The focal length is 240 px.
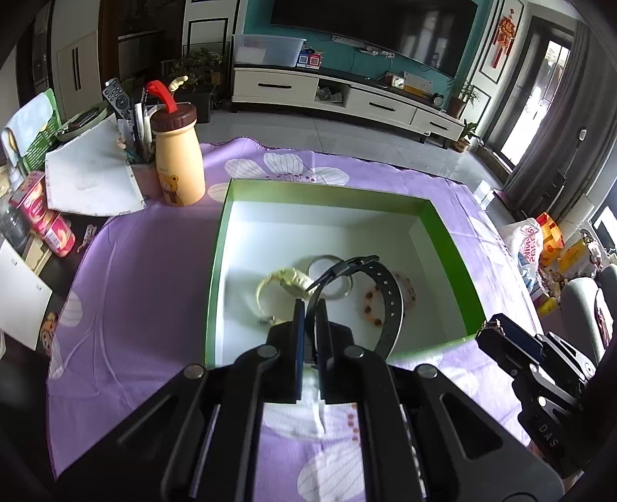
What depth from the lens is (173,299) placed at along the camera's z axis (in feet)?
0.745

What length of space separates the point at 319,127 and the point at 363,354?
1.750 m

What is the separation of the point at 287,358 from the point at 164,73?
3719 mm

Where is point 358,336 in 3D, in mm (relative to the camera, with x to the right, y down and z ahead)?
(55, 101, 243)

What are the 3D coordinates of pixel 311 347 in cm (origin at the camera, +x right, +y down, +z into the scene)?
(0.2, 5.3, 11.3)

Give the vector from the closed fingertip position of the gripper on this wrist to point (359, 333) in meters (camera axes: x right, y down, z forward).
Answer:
(0.057, 0.064, 0.115)

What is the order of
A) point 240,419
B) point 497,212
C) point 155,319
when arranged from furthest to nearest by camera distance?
point 497,212
point 155,319
point 240,419

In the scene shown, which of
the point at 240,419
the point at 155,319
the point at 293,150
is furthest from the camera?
the point at 293,150

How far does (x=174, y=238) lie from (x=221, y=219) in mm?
113

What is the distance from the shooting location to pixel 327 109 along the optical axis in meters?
1.600

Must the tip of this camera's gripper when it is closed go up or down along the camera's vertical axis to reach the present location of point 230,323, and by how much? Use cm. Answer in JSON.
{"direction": "down", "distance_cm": 4.7}

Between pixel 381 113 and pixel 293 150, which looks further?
pixel 381 113

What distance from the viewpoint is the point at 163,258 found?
0.255 m

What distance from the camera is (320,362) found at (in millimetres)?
78

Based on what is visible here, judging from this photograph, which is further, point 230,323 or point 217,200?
point 217,200

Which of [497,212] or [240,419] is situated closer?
[240,419]

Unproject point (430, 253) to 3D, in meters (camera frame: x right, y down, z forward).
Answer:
(0.175, 0.012, 0.306)

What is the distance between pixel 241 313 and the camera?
236 millimetres

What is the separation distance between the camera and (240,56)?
1192 mm

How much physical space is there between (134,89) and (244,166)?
2950 mm

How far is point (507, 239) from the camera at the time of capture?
0.834 metres

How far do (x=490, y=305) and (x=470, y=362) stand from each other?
124 mm

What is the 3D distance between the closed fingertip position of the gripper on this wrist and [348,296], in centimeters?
15.3

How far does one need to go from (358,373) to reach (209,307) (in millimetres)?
130

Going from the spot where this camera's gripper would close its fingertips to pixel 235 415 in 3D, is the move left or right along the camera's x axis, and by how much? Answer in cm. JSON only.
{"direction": "left", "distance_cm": 1.9}

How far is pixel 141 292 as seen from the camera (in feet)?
0.726

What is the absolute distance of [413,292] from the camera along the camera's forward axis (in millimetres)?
290
